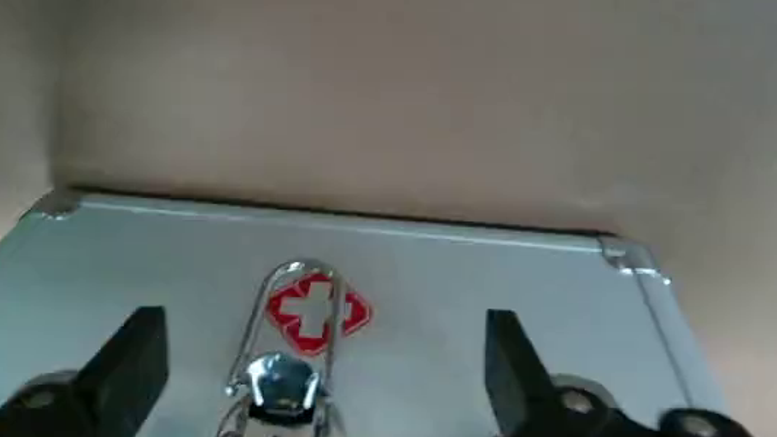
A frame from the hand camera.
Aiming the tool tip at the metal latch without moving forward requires 1 centimeter to the left and 2 centimeters down.
